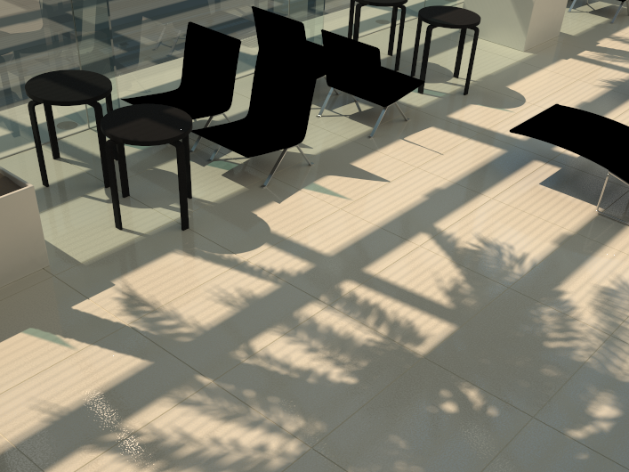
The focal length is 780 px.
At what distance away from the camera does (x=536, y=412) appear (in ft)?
15.3

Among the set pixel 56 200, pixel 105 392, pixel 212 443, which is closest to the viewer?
pixel 212 443

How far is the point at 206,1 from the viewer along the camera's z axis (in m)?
8.37

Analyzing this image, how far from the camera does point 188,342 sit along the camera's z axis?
200 inches

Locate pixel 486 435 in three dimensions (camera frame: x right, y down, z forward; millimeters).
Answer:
(1021, 1179, 4474)

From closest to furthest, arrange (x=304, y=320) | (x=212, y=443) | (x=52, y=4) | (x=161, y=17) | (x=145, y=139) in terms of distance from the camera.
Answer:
(x=212, y=443)
(x=304, y=320)
(x=145, y=139)
(x=52, y=4)
(x=161, y=17)

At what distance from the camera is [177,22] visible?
26.8 ft

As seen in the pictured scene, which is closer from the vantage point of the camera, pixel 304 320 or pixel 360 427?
pixel 360 427

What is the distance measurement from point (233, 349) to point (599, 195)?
3.96 m

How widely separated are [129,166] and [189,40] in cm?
149

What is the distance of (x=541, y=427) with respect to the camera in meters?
4.56

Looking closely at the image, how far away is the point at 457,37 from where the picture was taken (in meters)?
10.8

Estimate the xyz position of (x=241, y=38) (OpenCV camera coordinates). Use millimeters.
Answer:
(-794, -2112, 8939)

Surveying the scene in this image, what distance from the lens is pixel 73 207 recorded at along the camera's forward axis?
6.50 metres

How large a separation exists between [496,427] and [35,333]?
3.02 metres

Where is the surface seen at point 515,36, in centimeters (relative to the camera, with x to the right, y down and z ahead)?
(259, -253, 1050)

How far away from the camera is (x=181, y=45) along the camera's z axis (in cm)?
831

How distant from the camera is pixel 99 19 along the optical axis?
7.01 m

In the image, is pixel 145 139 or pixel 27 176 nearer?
pixel 145 139

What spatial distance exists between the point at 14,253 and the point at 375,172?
10.9 ft

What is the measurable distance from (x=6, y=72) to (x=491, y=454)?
5164 mm

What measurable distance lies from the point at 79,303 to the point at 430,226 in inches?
114

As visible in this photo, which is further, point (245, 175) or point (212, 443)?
point (245, 175)
